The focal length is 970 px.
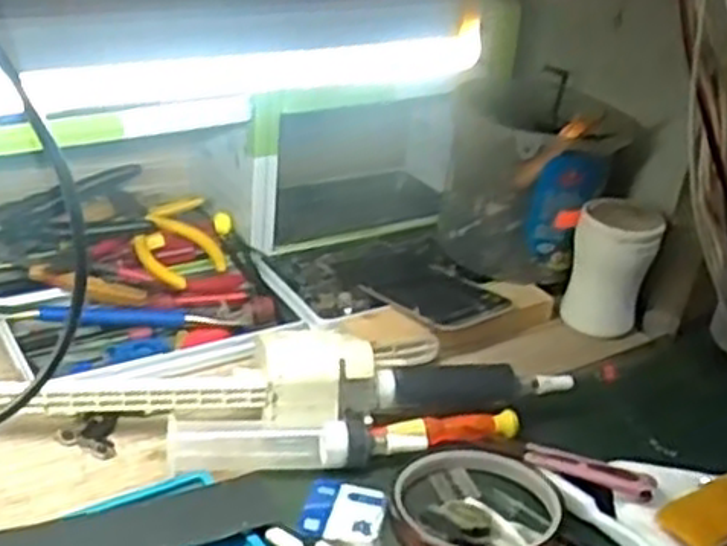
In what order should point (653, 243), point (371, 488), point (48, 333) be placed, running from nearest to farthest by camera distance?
1. point (371, 488)
2. point (48, 333)
3. point (653, 243)

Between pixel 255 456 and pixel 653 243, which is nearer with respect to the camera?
pixel 255 456

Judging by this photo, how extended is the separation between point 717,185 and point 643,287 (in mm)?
127

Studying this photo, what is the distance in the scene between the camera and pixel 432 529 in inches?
18.48

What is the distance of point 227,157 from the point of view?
692 millimetres

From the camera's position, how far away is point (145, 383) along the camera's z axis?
545 mm

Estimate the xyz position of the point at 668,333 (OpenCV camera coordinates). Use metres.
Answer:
(0.208, 0.041, 0.672)

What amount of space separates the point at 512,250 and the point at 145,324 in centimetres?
25.6

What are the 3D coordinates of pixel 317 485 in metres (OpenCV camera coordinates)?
(-0.024, 0.111, 0.505)

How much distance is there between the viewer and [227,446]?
1.657 feet

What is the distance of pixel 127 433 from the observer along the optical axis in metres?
0.532

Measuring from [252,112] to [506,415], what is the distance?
0.843ft

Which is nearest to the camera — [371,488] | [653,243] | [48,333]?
[371,488]

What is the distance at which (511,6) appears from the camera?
2.352 ft

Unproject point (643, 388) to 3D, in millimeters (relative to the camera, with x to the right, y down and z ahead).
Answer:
(173, 71, 606)

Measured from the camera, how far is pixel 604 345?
658 mm

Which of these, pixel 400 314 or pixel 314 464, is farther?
pixel 400 314

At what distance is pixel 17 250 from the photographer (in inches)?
25.17

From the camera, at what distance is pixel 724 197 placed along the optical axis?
0.569 m

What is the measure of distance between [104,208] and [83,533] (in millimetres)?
296

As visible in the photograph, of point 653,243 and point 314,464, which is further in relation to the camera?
point 653,243

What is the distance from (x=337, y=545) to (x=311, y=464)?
0.191ft

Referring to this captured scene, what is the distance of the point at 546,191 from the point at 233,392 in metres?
0.261
